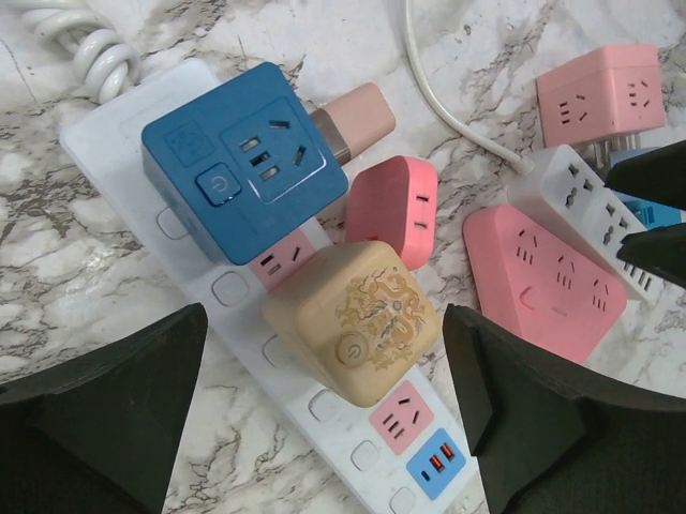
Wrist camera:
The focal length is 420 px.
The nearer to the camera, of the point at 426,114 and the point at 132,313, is the point at 132,313.
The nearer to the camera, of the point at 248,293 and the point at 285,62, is the point at 248,293.
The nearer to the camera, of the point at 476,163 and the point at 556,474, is the point at 556,474.
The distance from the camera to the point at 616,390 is eight centimetres.
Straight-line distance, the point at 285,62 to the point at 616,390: twenty-four centimetres.
